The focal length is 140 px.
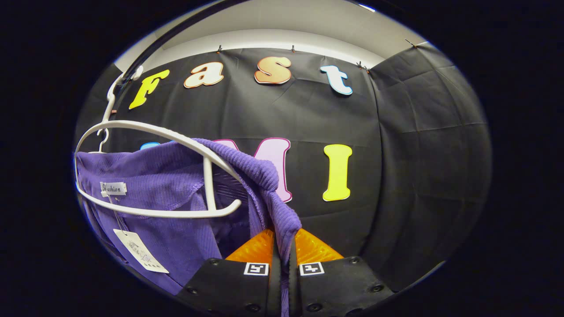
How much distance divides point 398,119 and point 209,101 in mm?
1008

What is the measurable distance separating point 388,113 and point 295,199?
79.7 cm

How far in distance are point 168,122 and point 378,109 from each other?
1194 mm

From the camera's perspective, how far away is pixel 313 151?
593 mm

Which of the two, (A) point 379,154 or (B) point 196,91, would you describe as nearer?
(B) point 196,91

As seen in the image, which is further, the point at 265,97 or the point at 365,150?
the point at 365,150

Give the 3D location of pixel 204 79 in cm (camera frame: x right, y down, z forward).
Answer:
(-40.2, -48.4, 52.0)

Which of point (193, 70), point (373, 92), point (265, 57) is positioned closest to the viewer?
point (193, 70)

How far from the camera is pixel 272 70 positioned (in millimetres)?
597

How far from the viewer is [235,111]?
0.540 m

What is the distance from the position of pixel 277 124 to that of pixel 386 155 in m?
0.655

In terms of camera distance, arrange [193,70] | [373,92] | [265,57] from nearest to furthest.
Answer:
1. [193,70]
2. [265,57]
3. [373,92]

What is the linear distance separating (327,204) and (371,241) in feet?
1.699

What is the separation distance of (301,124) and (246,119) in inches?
9.42

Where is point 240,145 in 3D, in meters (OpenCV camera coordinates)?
(-0.166, -0.075, 0.527)

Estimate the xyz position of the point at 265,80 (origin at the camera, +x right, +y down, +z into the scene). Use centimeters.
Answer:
(-8.6, -45.5, 58.5)

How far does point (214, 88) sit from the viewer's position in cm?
53.0

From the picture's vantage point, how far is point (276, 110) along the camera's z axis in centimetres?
57.9

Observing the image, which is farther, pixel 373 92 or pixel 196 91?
pixel 373 92

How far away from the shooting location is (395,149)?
2.014 feet

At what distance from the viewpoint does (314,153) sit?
593 mm

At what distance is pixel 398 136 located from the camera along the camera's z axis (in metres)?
0.591

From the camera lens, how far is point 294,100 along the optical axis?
23.78 inches
